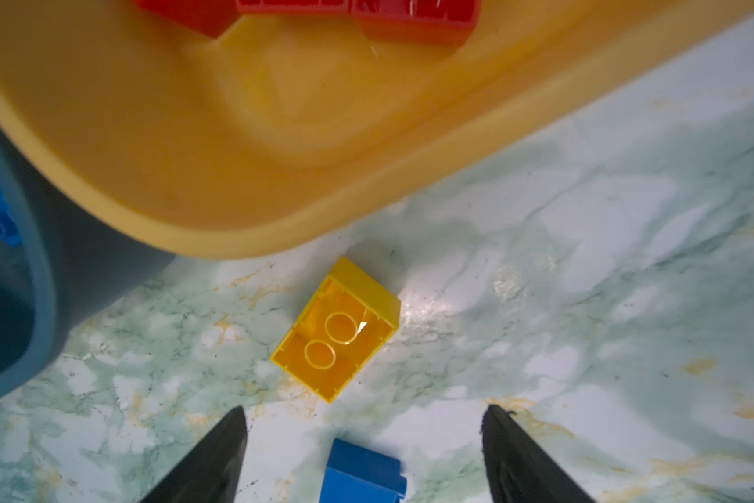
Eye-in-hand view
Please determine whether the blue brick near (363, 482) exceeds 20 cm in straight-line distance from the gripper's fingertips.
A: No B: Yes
A
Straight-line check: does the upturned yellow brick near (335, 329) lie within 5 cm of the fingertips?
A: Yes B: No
A
